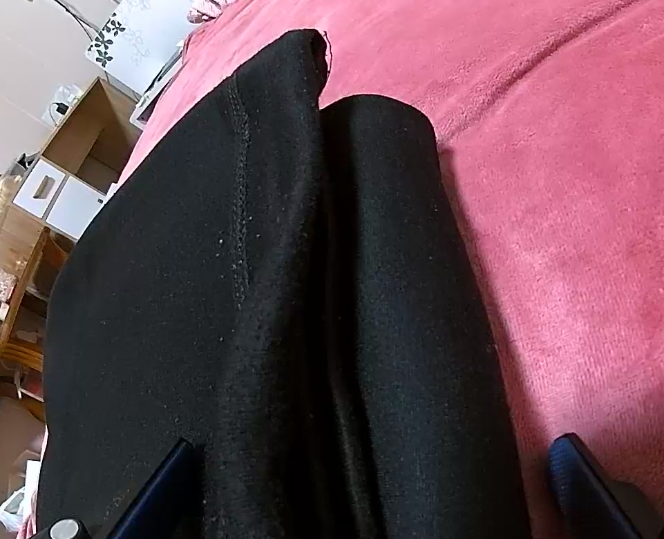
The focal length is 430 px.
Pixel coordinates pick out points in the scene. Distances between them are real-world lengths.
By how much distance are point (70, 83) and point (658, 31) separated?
245.8cm

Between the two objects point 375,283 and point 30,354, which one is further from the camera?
point 30,354

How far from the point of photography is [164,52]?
5.372 feet

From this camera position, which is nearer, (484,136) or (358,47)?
(484,136)

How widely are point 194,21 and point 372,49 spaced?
4.744 feet

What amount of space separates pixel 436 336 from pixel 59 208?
172.9 cm

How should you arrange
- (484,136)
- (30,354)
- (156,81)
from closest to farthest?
(484,136), (30,354), (156,81)

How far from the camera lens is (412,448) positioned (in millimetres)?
87

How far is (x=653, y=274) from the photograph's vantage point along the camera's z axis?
89 mm

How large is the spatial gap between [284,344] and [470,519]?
0.202ft

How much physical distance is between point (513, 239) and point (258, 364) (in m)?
0.085

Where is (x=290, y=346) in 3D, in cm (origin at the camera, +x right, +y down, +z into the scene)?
(-1.1, 1.9, 10.7)

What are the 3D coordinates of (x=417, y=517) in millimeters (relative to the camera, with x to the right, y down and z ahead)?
(18, 53, 79)

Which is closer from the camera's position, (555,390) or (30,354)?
(555,390)

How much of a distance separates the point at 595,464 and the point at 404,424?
4.5 cm

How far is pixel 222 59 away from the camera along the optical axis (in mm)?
575

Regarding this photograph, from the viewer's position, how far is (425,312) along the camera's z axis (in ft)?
0.337

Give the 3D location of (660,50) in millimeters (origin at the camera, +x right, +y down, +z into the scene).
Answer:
(121, -91, 111)

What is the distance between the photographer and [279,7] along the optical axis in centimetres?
52.8

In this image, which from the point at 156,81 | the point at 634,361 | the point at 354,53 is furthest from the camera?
the point at 156,81

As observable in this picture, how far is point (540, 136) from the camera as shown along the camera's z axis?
5.28 inches

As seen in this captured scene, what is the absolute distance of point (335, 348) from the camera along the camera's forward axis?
0.359ft

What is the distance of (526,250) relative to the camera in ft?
0.394
